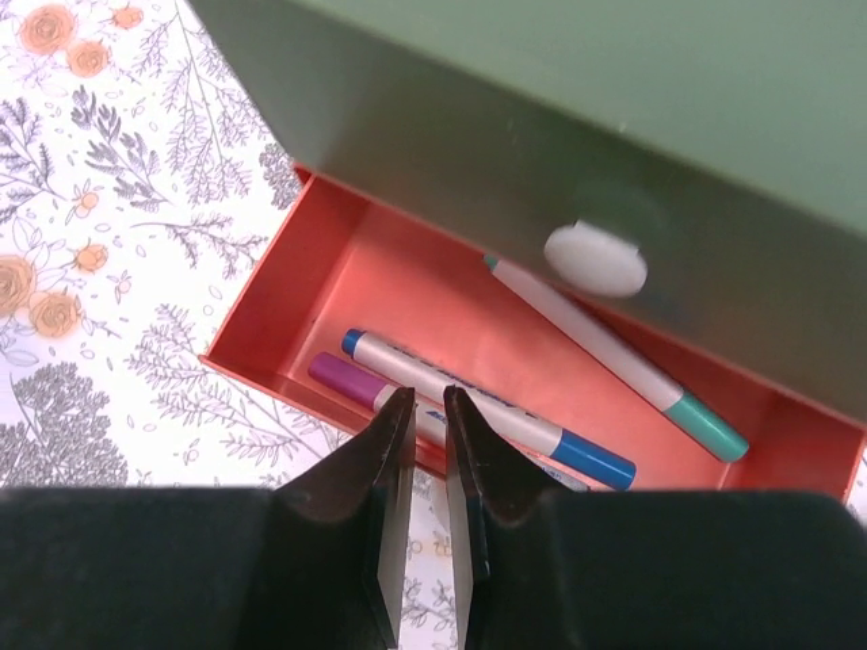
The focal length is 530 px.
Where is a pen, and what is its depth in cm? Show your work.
Location: (537, 434)
Endpoints: (343, 339), (631, 480)
Size in the image = √((631 - 343)² + (480 - 339)²) = 321 px
Actual size ≈ 12.2 cm
Depth = focal length · actual size / size in the image = 530 · 12.2 / 321 = 20.1 cm
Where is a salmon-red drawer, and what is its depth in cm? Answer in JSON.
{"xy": [350, 263], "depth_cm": 22.6}
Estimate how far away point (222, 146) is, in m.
0.33
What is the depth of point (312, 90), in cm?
11.1
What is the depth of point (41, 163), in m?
0.34
